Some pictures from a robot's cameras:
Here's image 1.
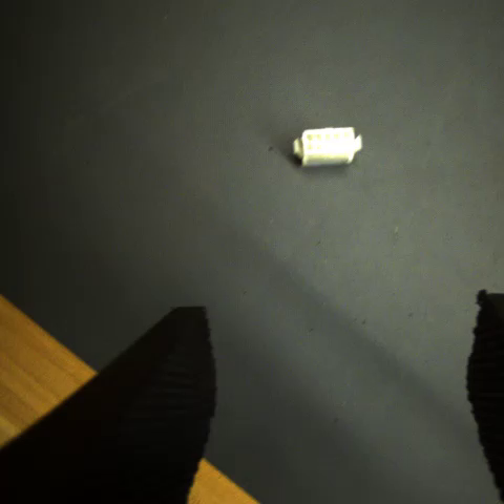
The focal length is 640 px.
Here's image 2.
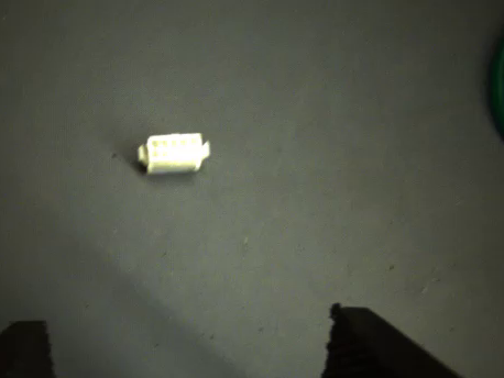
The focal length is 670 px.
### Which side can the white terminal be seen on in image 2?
left

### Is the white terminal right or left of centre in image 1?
right

